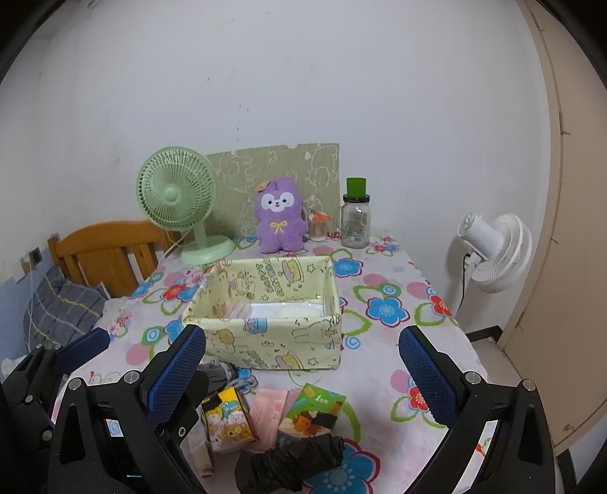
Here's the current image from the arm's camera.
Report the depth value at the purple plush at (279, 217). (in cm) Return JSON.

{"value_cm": 61.4}

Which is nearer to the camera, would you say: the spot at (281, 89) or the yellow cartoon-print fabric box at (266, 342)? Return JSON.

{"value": "yellow cartoon-print fabric box at (266, 342)"}

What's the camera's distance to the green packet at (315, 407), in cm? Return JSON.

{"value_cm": 22.3}

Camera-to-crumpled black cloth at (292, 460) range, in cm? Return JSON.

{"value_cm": 15.7}

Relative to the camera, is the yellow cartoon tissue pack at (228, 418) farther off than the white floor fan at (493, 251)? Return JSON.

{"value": false}

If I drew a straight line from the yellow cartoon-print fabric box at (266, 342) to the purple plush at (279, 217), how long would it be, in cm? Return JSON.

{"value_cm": 40.8}

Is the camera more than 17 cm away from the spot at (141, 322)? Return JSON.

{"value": true}

